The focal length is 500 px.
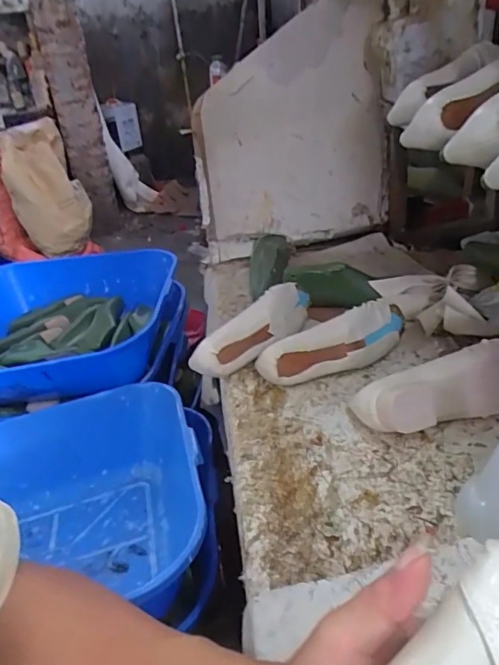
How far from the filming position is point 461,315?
0.687 metres

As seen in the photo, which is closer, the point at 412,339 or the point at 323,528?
the point at 323,528

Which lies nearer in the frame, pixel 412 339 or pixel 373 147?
pixel 412 339

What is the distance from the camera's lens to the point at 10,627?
318mm

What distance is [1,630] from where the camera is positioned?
1.041 feet

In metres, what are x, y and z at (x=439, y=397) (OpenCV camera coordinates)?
(0.214, 0.073, 0.558)

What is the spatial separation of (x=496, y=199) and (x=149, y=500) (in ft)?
2.912

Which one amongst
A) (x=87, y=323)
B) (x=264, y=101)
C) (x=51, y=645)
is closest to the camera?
(x=51, y=645)

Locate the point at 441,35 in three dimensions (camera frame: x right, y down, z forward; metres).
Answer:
(0.279, -0.431, 0.721)

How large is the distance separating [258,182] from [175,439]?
1.750 feet

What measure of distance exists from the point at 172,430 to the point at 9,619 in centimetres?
68.1

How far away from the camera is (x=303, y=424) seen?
1.991 ft

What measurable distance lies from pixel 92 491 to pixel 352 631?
868 mm

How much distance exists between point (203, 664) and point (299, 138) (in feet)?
2.844

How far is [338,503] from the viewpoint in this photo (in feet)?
1.678

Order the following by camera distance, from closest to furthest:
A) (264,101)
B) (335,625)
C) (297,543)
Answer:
(335,625), (297,543), (264,101)

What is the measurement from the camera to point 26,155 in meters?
2.489

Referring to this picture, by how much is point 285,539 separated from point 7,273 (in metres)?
1.224

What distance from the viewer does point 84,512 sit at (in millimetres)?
954

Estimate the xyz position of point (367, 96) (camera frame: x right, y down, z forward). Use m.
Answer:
(0.210, -0.421, 0.885)

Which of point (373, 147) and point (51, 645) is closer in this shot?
point (51, 645)

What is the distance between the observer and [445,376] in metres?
0.564

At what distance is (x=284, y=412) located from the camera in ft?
2.066
